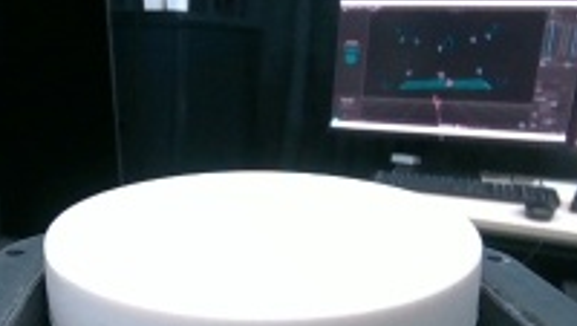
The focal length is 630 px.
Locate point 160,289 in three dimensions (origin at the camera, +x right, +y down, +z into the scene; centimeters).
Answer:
(-1.3, 1.3, 6.3)

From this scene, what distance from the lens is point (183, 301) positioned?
61 mm

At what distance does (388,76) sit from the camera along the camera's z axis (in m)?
1.982

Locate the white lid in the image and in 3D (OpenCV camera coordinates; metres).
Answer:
(261, 321), at (-0.003, 0.015, 0.059)

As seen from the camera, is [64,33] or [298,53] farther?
[298,53]

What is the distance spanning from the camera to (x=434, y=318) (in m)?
0.067

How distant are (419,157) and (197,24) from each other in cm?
82.8

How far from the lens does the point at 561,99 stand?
186.3cm

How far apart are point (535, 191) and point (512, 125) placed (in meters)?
0.234

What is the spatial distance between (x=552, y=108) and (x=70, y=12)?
1.307 metres

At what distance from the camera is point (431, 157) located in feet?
6.783

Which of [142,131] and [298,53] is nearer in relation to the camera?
[142,131]

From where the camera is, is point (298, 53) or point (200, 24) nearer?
point (200, 24)

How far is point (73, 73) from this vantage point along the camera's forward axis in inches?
55.34

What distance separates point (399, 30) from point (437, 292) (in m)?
1.958

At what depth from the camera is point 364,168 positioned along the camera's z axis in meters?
2.285

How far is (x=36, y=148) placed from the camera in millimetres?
1444

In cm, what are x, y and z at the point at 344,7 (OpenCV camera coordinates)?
(15.8, -46.2, 199.8)
